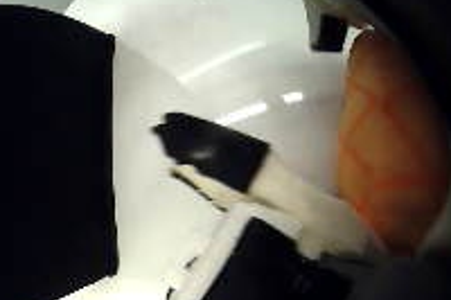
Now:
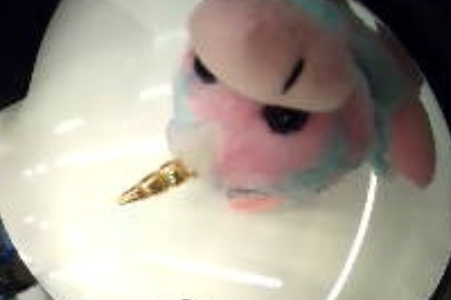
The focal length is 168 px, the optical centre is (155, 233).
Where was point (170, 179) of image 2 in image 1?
moved
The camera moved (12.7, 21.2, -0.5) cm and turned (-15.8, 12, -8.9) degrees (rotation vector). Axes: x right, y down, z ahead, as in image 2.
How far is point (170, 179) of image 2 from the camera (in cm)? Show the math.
Same point in image 1: it moved, so can't triangulate
Depth ≈ 6.8 cm
